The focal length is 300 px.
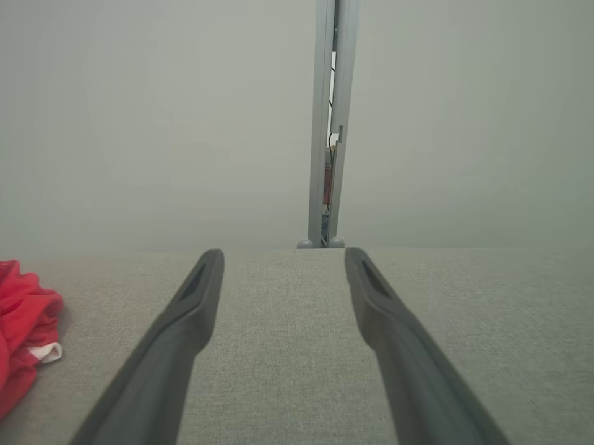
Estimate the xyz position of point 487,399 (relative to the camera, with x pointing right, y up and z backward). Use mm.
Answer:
(136, -126, -209)

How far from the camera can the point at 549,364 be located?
0.775 ft

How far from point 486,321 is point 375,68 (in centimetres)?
48.9

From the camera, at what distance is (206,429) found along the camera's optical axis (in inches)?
7.31

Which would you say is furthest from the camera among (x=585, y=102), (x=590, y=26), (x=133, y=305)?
(x=585, y=102)

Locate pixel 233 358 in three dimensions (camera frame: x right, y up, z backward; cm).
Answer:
(-5.1, -11.0, -23.8)

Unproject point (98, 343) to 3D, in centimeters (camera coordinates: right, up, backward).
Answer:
(-17.2, -10.5, -25.0)

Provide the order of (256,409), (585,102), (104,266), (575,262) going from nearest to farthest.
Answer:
(256,409) → (104,266) → (575,262) → (585,102)

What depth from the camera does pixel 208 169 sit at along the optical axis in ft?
2.100

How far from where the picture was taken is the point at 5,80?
1.808 feet

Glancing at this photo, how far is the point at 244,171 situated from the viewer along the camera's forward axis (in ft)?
2.115

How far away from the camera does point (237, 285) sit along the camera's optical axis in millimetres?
336

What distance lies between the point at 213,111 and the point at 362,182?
340 millimetres

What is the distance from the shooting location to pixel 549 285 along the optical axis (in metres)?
0.352

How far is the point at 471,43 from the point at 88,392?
75.1cm

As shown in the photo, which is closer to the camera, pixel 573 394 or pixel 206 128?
pixel 573 394

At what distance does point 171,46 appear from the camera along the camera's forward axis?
1.794 ft

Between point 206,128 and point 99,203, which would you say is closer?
point 206,128

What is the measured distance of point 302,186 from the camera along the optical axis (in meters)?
0.665

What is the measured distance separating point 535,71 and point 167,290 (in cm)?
75.5

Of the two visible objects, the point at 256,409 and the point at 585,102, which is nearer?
the point at 256,409

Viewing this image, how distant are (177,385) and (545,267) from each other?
48.0cm

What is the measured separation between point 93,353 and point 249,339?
13.0 centimetres
